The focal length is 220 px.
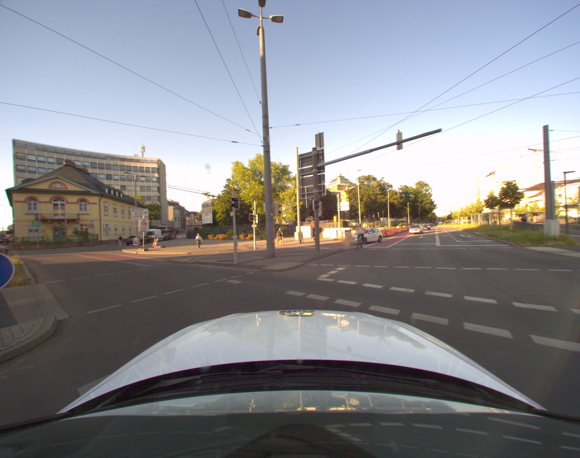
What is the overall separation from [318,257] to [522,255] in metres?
8.52

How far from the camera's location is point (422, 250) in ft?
41.4

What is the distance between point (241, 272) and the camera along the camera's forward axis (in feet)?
26.9

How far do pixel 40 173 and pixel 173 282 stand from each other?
8677 cm

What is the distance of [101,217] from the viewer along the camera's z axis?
1547 inches

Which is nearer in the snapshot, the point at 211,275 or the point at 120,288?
the point at 120,288

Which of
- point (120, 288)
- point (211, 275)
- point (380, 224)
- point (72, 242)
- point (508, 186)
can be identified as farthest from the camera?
point (380, 224)

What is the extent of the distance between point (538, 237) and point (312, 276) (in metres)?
15.0

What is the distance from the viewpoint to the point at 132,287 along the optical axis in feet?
21.3

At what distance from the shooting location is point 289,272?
777cm

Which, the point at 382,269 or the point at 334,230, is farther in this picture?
the point at 334,230

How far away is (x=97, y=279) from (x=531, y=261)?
51.3 feet

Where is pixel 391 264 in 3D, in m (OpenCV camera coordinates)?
(3.80, 1.43, 8.44)

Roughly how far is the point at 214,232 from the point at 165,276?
47856 mm

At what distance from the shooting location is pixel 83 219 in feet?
122

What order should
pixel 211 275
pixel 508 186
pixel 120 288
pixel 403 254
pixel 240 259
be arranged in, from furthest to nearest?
pixel 508 186, pixel 240 259, pixel 403 254, pixel 211 275, pixel 120 288

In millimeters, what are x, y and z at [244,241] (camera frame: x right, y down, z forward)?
(-8025, 2126, 34794)

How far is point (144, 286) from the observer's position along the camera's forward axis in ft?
21.4

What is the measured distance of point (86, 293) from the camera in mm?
5893

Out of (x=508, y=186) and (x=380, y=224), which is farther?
(x=380, y=224)

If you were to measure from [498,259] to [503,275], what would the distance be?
3304mm

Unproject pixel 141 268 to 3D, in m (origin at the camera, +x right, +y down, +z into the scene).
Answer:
(-7.67, 2.00, 10.87)

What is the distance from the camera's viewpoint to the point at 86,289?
21.3 feet
